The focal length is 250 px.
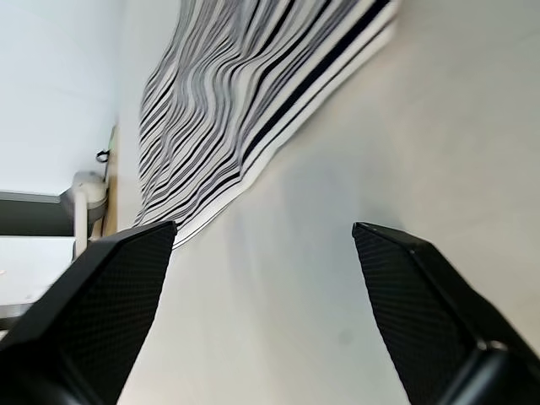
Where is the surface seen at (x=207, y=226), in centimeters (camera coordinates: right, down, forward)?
(-5.3, 0.9, 21.3)

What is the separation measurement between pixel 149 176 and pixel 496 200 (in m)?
0.36

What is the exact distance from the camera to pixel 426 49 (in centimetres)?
10.4

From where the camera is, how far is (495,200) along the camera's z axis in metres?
0.09

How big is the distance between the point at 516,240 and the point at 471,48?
0.235 ft

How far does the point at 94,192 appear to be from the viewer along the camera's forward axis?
69.6cm

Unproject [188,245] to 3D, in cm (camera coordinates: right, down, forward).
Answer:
(-7.7, 2.8, 23.9)

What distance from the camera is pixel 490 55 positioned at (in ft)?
0.29

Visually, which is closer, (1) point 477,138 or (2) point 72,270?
(2) point 72,270

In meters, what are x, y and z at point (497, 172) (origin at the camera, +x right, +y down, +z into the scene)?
(0.076, -0.015, 0.085)

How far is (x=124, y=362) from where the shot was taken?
0.07 metres

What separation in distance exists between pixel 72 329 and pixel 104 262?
1.5 centimetres

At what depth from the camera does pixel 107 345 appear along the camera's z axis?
6.1 centimetres

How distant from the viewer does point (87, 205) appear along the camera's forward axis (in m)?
0.69

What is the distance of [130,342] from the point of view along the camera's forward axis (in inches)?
2.78

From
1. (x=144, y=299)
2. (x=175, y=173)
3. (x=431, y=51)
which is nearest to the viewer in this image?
(x=144, y=299)

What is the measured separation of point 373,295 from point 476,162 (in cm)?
5.9

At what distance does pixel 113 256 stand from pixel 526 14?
0.15 metres

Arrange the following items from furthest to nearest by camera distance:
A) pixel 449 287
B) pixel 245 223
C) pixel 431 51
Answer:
pixel 245 223 → pixel 431 51 → pixel 449 287

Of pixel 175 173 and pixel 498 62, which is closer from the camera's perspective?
pixel 498 62

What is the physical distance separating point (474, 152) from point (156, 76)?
15.77 inches

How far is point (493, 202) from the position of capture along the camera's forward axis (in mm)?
85
